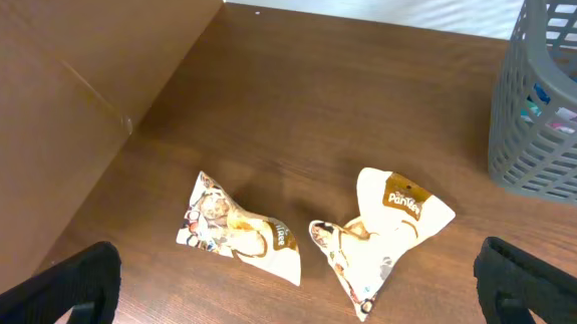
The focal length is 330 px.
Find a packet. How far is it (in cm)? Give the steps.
Position in the image: (235, 233)
Opposite edges: (189, 207), (296, 245)
Apparent span = √((296 − 189)² + (245 − 207)²) = 114 px
Actual span ≈ 17.9 cm
Distance from the camera = focal length × actual span / apparent span = 330 × 17.9 / 114 = 51.8 cm
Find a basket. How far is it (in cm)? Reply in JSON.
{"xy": [560, 141], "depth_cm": 34.5}
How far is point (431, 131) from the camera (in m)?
0.583
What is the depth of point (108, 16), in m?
0.566
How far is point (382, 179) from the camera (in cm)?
48.6
